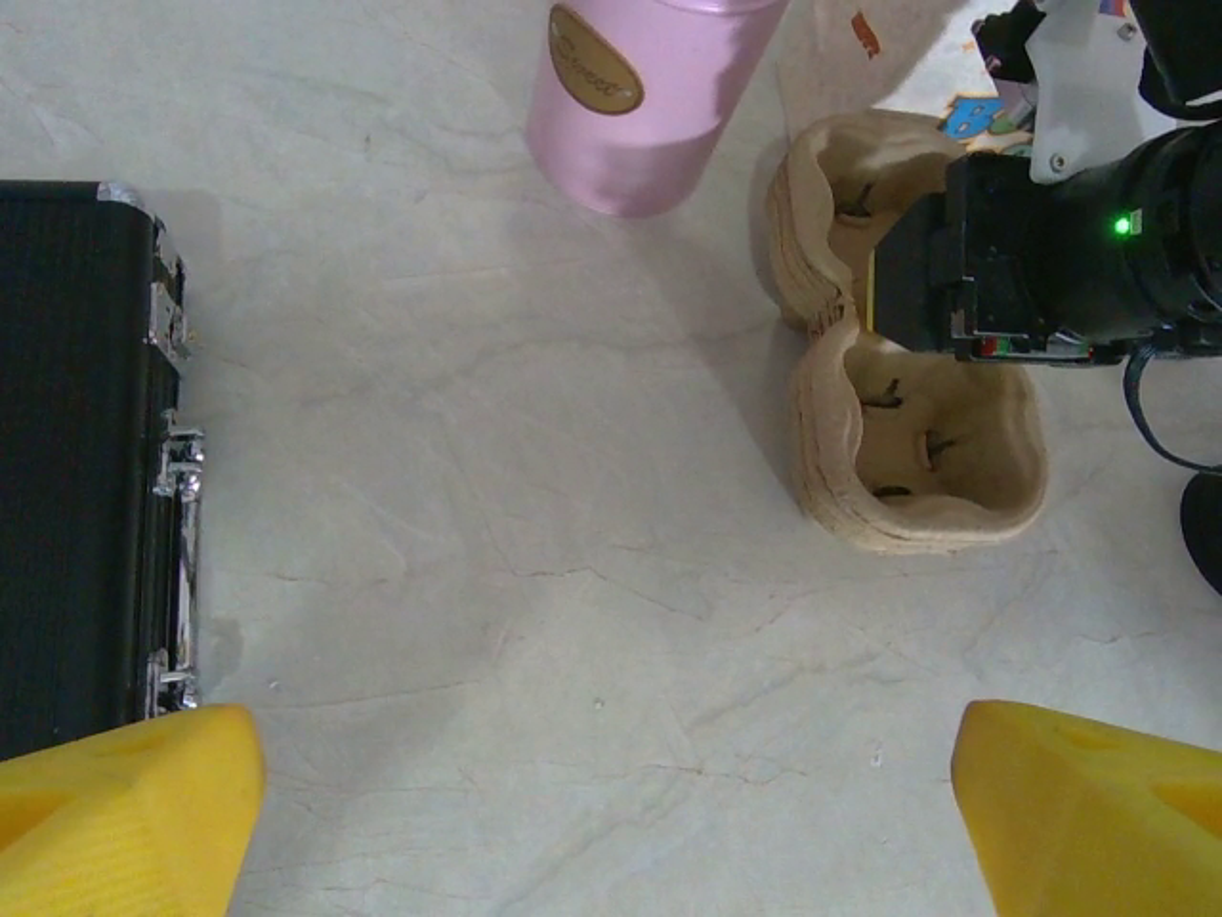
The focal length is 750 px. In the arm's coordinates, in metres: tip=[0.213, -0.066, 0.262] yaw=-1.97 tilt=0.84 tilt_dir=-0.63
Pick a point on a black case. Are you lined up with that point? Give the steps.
Black case: at (77, 459)
Where the gripper would land if lowered vertically: (461, 743)
Error right in the picture ≈ -0.141 m
Error up in the picture ≈ 0.092 m
Picture right, in the arm's axes = (cos(yaw), sin(yaw)) = (cos(-1.97), sin(-1.97)) = (-0.389, -0.921)
Picture up, in the arm's axes = (-sin(yaw), cos(yaw)) = (0.921, -0.389)
Move = error right * picture right + error up * picture up = -0.141 * (-0.389, -0.921) + 0.092 * (0.921, -0.389) = (0.140, 0.094) m
New position = tip + move = (0.213, -0.066) + (0.140, 0.094) = (0.353, 0.028) m
Length of the move = sqrt(0.140^2 + 0.094^2) = 0.169 m
Lined up (within 0.02 m)? 0.169 >= 0.02, so no
